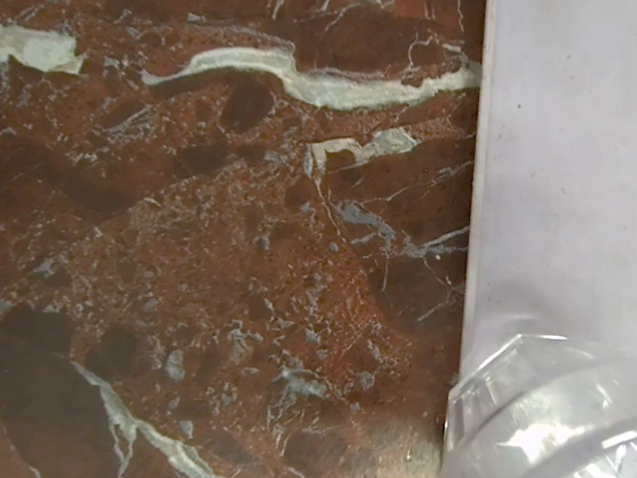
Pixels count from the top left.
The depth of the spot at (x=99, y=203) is 0.190 metres.
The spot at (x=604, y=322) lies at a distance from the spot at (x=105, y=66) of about 0.177 metres.
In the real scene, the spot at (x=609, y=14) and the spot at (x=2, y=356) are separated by 0.218 metres, point to point.
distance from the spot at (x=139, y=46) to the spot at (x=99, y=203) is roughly 0.047 metres
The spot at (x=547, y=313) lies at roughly 0.169 metres from the camera.
